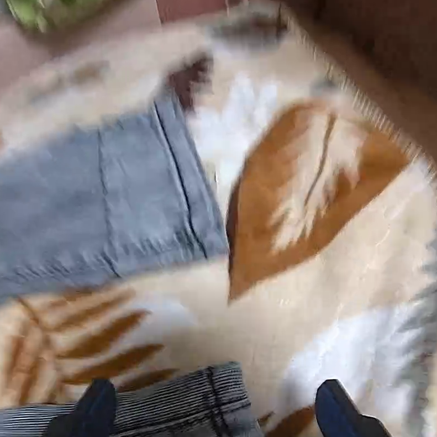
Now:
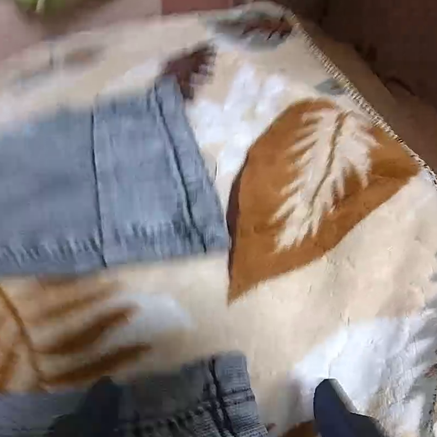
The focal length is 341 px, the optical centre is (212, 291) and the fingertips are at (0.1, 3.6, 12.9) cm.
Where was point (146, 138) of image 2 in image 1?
[150, 153]
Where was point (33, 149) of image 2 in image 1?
[47, 171]
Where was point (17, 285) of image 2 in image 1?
[40, 298]
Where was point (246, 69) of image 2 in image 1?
[243, 74]
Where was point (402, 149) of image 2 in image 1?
[392, 144]
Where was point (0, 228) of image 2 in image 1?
[21, 248]
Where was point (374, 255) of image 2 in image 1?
[364, 251]
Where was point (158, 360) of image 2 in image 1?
[168, 357]
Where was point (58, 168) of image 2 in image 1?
[70, 187]
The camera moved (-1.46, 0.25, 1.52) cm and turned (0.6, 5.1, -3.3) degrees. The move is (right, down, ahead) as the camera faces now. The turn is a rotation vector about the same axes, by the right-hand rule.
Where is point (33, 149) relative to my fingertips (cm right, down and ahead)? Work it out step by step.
In image 1: (47, 171)
Lens distortion: too large to triangulate
Depth ≈ 19.2 cm
Right of the camera ≈ -12.0 cm
Down from the camera ≈ -9.5 cm
Offset = (right, down, depth) − fingertips = (-12.0, -9.5, 19.2) − (0.1, 3.6, 12.9) = (-12.1, -13.1, 6.3) cm
Would the fingertips close on that exact spot? no
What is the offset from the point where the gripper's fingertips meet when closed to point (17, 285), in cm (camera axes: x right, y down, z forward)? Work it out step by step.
In image 1: (40, 298)
Lens distortion: too large to triangulate
Depth ≈ 14.6 cm
Right of the camera ≈ -9.4 cm
Down from the camera ≈ -0.3 cm
Offset = (right, down, depth) − fingertips = (-9.4, -0.3, 14.6) − (0.1, 3.6, 12.9) = (-9.5, -3.9, 1.7) cm
Would the fingertips close on that exact spot? no
